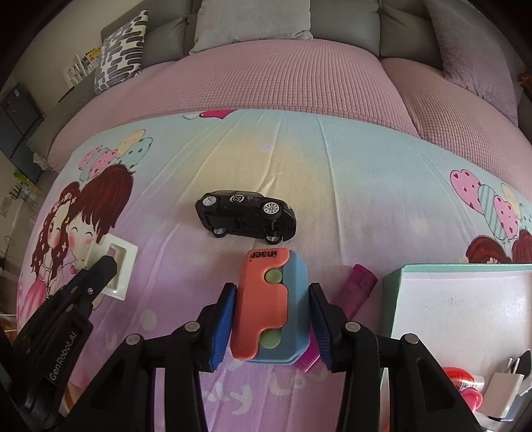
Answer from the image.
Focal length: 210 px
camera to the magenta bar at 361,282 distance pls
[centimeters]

12.2 cm.

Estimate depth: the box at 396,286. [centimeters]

10.0 cm.

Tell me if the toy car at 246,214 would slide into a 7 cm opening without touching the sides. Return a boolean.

True

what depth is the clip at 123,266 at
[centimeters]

13.4 cm.

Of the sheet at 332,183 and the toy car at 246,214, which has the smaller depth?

The toy car.

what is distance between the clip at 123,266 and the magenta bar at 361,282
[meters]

0.179 m.

